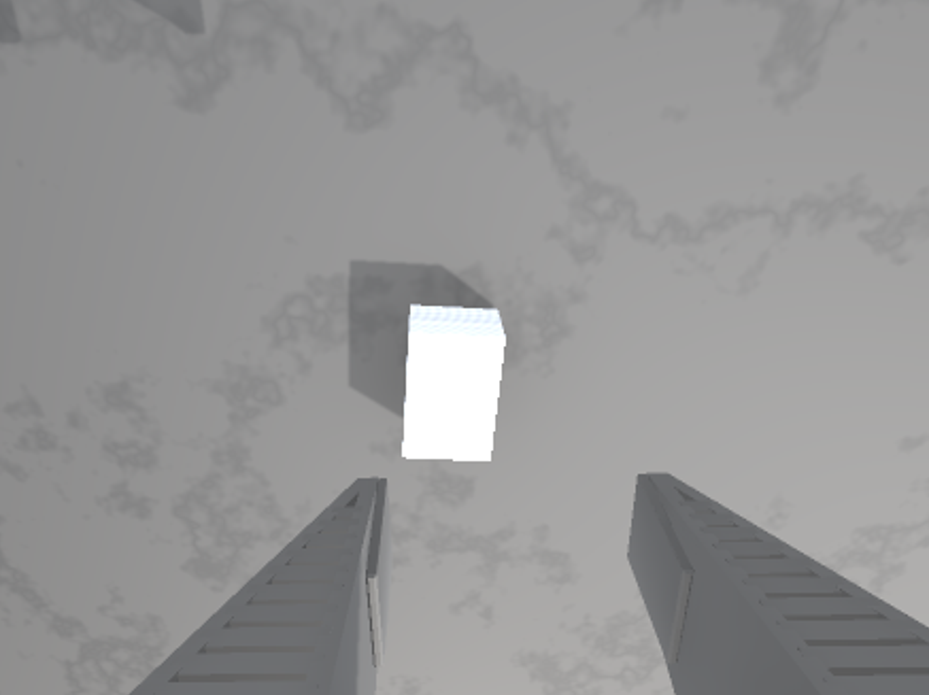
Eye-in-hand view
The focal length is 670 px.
For the TCP to aim directly at the surface at (294,71), the required in-plane correction is 0.05 m left and 0.06 m up.
Pointing the fingers straight at the surface at (896,594) calls for a shift of 0.17 m right and 0.12 m down.
In the pointing direction, the distance still to close between the jaws and the block is 0.08 m.
The surface at (281,311) is positioned to the gripper's left.
Along the tool axis, the surface at (294,71) sits beyond the tool tip by 0.10 m.
